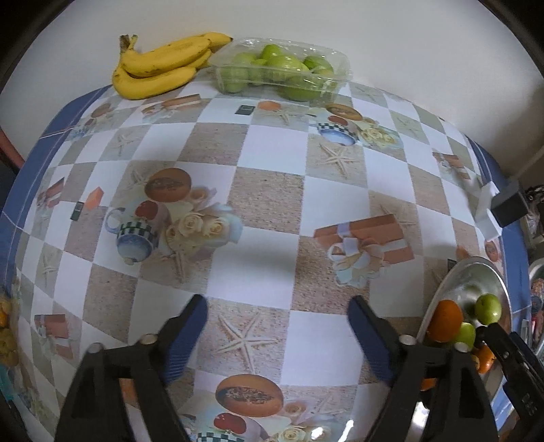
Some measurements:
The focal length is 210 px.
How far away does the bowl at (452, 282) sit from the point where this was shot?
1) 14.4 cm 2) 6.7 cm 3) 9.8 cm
1
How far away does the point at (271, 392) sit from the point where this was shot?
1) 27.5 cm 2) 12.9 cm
2
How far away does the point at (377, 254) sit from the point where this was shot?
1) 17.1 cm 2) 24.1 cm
1
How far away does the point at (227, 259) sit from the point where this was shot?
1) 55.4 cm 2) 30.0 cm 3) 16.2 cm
3
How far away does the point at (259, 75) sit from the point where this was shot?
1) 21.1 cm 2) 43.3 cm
1
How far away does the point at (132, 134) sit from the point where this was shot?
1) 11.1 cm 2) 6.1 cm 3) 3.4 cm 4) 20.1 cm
4
